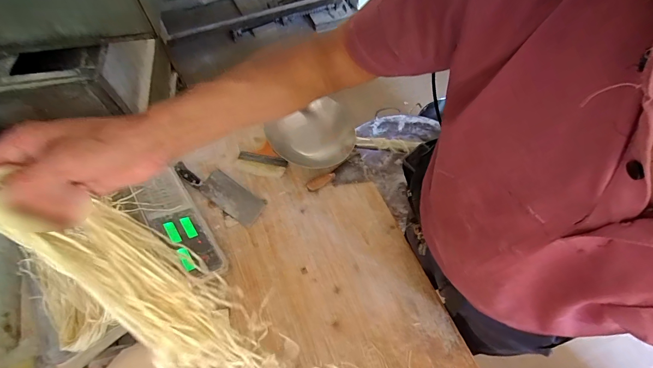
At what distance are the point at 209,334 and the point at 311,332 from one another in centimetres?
39.0

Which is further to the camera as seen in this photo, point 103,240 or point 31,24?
point 31,24

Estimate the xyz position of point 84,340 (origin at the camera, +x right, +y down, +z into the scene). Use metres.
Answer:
(-0.405, 0.262, 0.571)

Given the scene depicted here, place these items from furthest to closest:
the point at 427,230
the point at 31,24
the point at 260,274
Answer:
the point at 31,24
the point at 260,274
the point at 427,230

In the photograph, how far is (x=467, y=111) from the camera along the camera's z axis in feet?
0.951

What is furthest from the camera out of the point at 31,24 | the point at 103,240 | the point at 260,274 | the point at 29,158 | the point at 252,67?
the point at 31,24

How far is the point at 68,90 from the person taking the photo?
0.941m

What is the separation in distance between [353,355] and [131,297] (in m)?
0.482

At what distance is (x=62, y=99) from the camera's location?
0.977m

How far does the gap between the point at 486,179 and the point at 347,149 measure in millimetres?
559

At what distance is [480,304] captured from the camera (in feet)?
1.460

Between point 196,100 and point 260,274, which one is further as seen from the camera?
point 260,274

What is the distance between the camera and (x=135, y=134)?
1.007 feet

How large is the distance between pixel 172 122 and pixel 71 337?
0.487 meters

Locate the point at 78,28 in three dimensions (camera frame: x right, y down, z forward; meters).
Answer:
(-0.651, -0.411, 0.877)

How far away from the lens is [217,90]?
1.201ft

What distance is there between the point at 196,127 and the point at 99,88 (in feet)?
2.625

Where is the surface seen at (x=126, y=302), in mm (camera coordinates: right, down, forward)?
(-186, 110, 315)

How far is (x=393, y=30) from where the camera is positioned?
0.306 m

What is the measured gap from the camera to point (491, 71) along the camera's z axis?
0.252 meters

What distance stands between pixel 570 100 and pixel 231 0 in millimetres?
2390

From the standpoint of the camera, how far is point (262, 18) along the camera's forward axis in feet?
6.707
